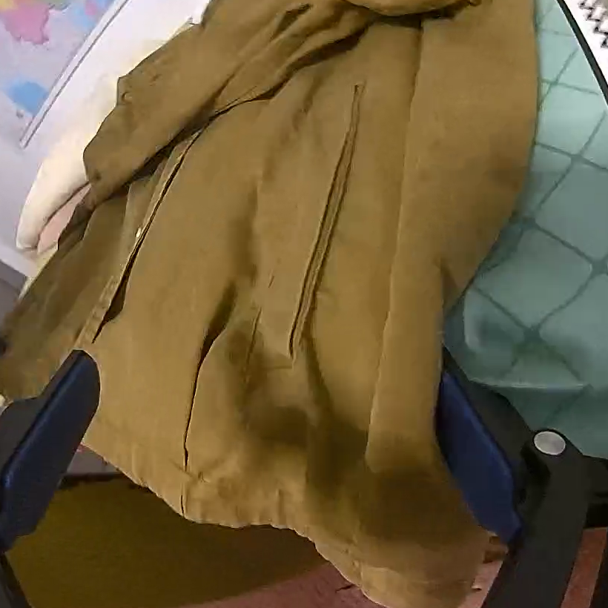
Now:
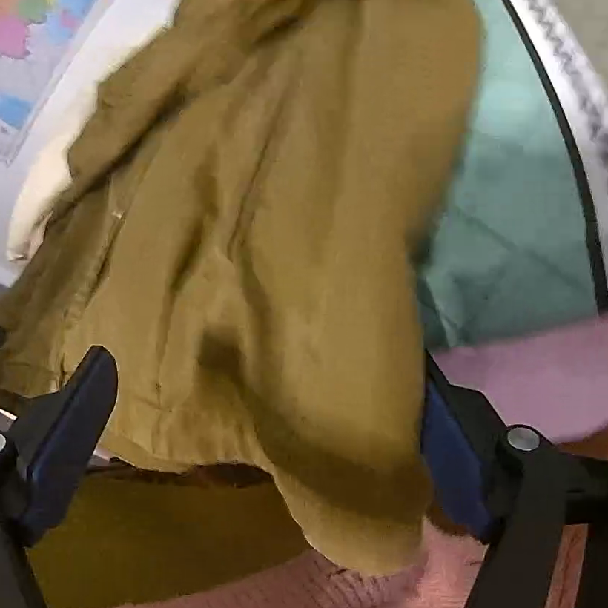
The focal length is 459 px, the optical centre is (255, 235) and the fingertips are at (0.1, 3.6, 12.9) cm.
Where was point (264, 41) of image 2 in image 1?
[306, 62]
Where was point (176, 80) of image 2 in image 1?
[207, 94]
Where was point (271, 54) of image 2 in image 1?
[313, 78]
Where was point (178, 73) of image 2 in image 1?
[208, 87]
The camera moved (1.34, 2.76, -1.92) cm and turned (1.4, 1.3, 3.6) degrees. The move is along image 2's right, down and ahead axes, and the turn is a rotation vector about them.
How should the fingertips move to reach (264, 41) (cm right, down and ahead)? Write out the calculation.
Match in image 1: (306, 62)
Lens distortion: too large to triangulate
Depth by eye ~ 27.3 cm
Right of the camera ~ 0.6 cm
Down from the camera ~ -12.3 cm
From the fingertips = (right, down, depth) - fingertips = (0.6, -12.3, 27.3) - (0.1, 3.6, 12.9) = (0.5, -15.9, 14.4) cm
Between the fingers? no
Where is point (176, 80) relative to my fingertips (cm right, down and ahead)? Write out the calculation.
Match in image 1: (207, 94)
Lens distortion: too large to triangulate
Depth by eye ~ 32.5 cm
Right of the camera ~ -5.9 cm
Down from the camera ~ -11.6 cm
From the fingertips = (right, down, depth) - fingertips = (-5.9, -11.6, 32.5) - (0.1, 3.6, 12.9) = (-6.0, -15.2, 19.6) cm
Between the fingers? no
